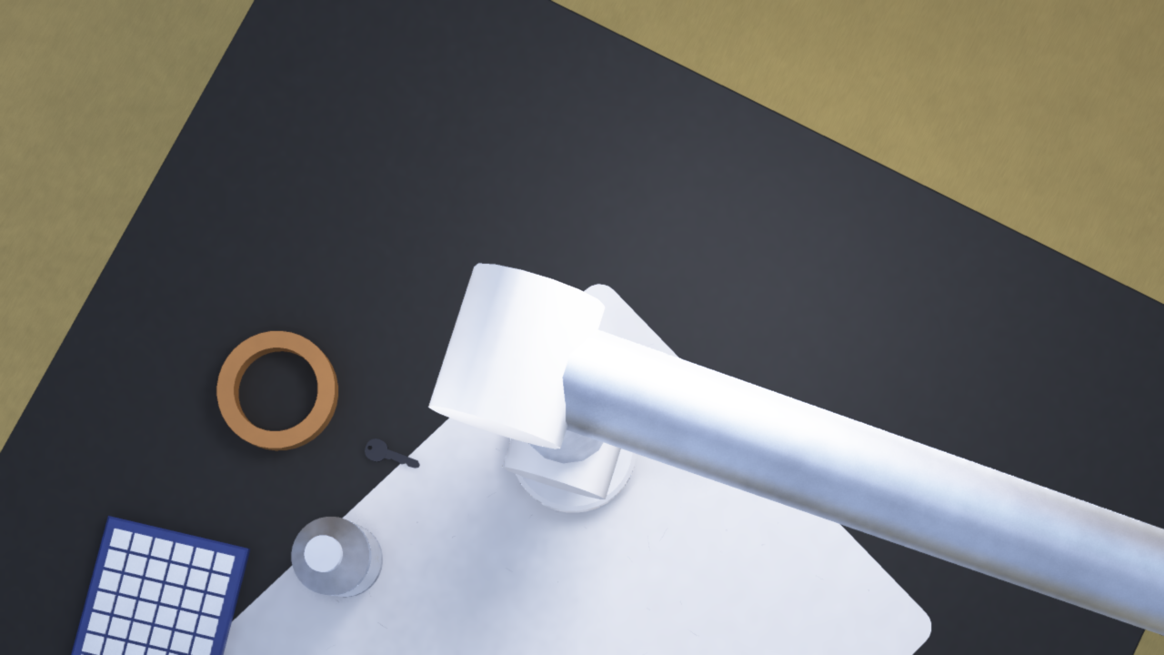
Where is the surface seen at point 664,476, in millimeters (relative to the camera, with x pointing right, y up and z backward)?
(74, -134, -1763)

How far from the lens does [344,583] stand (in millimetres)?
1634

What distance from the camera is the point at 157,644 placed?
1.727 m

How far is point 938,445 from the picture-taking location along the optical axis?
176.6cm

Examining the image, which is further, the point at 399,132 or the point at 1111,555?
the point at 399,132

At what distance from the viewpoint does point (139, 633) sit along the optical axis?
172.8 cm

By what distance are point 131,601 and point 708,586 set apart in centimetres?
51.4

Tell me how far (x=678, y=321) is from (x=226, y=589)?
1.551 feet

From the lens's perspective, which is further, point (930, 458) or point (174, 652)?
point (174, 652)

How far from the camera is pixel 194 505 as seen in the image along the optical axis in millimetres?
1762

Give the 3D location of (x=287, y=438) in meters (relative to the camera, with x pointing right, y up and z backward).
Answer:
(-0.264, -0.100, -1.747)

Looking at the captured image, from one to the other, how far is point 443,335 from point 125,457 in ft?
1.010

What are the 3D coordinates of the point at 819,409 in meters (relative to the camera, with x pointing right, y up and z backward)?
(0.152, -0.052, -1.244)

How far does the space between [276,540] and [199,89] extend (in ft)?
2.897

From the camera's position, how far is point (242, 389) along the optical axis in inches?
70.00

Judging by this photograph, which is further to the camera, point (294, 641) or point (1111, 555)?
point (294, 641)

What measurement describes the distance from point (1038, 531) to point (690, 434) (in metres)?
0.234

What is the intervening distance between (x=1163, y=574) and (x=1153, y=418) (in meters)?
0.541

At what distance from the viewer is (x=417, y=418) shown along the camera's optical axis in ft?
5.817

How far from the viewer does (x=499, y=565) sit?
175.2 centimetres

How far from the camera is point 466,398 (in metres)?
1.186
